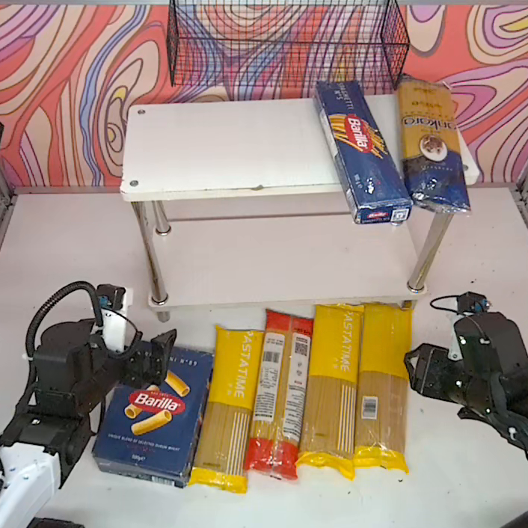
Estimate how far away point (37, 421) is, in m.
0.619
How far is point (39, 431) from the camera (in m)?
0.604
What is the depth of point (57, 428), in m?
0.611
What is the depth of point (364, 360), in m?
0.950
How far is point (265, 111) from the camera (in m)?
0.865
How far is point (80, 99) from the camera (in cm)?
110.1
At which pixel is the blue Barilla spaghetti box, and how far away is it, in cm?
(372, 179), 75.0 cm
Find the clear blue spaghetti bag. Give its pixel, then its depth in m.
(434, 167), 0.737 m
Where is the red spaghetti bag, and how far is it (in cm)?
(274, 441), 84.1 cm
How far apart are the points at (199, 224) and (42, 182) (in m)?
0.424
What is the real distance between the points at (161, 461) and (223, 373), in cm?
18.4
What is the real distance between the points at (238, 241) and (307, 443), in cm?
41.0
